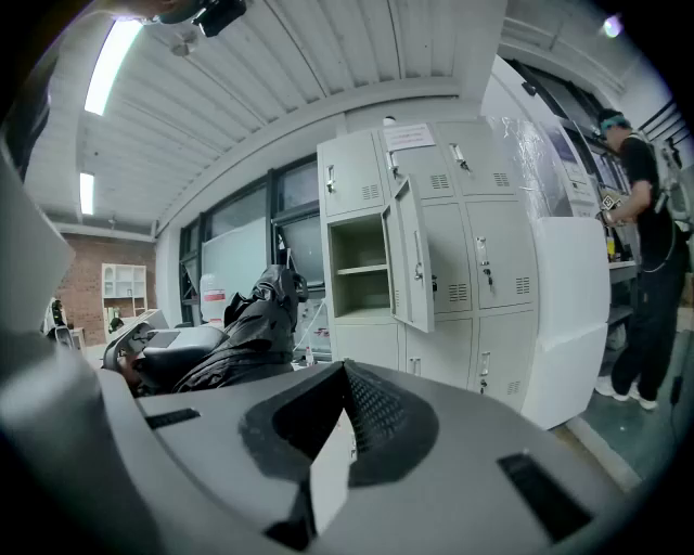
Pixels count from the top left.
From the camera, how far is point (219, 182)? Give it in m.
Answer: 1.854 m.
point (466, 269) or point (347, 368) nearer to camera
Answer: Point (347, 368).
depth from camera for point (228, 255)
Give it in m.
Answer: 2.005 m.
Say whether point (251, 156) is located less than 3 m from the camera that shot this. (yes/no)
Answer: Yes.
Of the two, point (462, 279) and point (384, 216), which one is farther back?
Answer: Point (384, 216).
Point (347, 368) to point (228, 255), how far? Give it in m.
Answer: 2.567 m.
